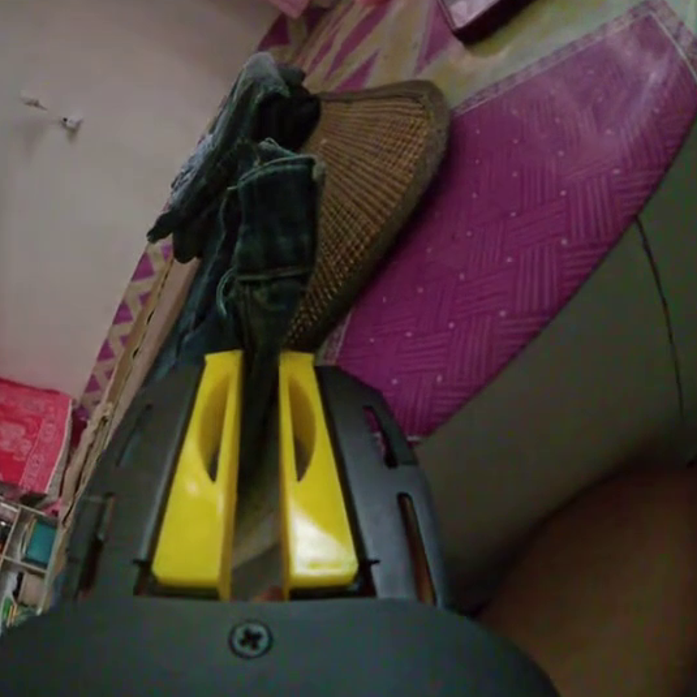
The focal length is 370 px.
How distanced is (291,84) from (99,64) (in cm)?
208.7

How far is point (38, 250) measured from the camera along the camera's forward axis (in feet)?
6.613

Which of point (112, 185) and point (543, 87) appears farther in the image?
point (112, 185)

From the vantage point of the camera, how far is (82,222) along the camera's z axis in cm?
202.5

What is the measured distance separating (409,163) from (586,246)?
0.514 ft

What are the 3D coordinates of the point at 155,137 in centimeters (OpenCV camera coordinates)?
(-112.7, -133.6, 188.7)

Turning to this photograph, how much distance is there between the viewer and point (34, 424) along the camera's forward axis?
2.423m

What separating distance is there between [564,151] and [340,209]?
0.671 feet

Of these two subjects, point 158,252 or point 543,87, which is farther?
point 158,252

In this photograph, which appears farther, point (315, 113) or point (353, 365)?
point (315, 113)

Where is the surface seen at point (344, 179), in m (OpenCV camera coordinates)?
(0.002, -0.165, 0.349)

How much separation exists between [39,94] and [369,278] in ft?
8.890

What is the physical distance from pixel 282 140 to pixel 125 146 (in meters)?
2.049

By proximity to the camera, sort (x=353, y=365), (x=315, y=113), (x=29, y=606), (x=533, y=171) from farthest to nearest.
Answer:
(x=29, y=606)
(x=315, y=113)
(x=353, y=365)
(x=533, y=171)

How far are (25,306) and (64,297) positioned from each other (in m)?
0.392

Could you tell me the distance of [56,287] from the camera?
2.209 meters

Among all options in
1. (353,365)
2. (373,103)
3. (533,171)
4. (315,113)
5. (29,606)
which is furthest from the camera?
(29,606)

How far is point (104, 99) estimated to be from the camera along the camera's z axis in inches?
64.91

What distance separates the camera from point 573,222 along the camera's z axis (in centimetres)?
16.1

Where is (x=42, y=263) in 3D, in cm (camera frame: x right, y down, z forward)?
(-220.7, -65.6, 207.8)

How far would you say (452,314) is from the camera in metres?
0.204

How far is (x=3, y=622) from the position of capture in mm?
1543

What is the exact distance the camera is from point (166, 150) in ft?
6.400
